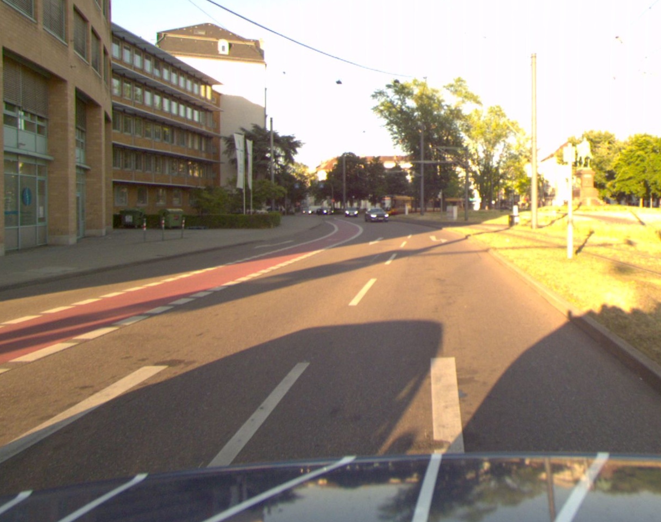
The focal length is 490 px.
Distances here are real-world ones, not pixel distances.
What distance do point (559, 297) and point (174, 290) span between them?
321 inches

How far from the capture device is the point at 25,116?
843 inches

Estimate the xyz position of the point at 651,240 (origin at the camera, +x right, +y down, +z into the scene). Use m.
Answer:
(13.72, -0.78, 18.63)

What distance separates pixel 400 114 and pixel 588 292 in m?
66.4

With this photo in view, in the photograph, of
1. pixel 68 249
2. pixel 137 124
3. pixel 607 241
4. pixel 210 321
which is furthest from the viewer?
pixel 137 124

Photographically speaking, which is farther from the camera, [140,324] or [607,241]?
[607,241]

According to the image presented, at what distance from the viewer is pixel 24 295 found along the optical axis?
499 inches

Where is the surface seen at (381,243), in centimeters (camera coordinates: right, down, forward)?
(263, -86, 2317)

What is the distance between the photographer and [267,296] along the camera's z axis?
10204 mm

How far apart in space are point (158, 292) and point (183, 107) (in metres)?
48.1

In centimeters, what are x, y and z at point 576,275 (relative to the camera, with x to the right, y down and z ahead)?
(548, 36, 1009)

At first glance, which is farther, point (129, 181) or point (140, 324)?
point (129, 181)

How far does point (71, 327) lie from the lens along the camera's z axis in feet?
28.4

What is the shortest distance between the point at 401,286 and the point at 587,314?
4555mm

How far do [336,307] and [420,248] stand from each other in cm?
1121

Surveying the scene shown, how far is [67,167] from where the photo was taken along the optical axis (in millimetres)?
22847

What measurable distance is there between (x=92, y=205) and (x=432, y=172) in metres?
50.4

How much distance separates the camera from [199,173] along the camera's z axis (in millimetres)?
59014

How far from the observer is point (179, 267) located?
1716 cm

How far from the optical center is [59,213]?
23019mm

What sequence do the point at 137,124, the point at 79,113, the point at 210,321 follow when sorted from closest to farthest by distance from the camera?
the point at 210,321 < the point at 79,113 < the point at 137,124

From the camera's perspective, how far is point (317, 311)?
8431 mm

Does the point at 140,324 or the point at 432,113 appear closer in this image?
the point at 140,324
